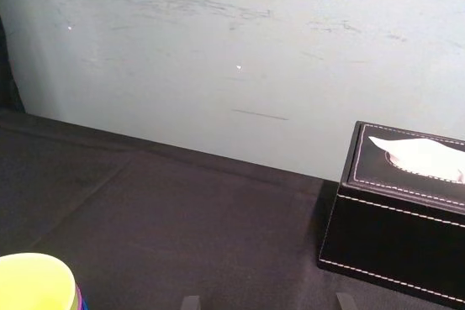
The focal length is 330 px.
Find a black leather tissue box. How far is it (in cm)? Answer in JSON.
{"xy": [420, 227], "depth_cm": 24.4}
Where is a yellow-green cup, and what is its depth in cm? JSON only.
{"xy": [25, 291], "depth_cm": 18.0}
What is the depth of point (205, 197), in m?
0.38
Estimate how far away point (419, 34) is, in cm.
51.1
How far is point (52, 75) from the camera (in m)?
0.82
